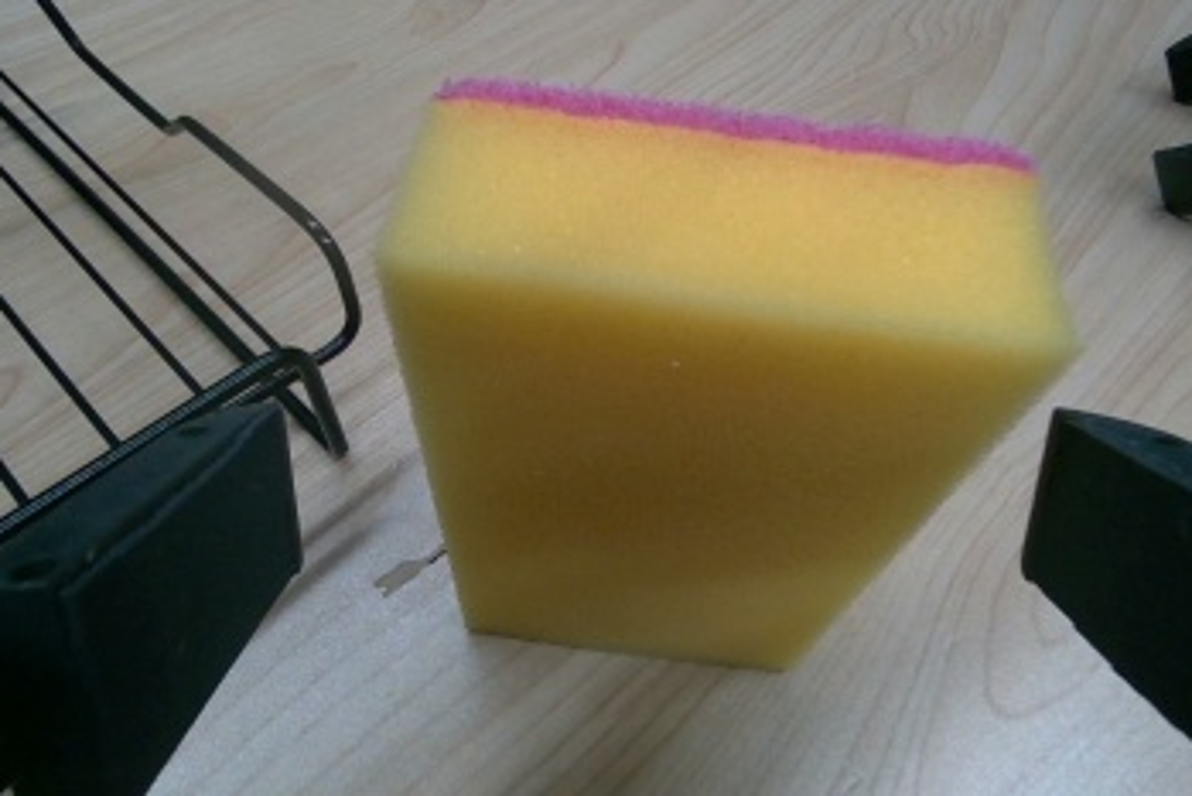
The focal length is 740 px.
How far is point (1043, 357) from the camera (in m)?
0.072
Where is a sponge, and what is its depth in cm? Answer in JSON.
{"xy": [725, 316], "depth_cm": 7.3}
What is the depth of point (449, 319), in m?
0.076
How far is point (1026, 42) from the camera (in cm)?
31.3
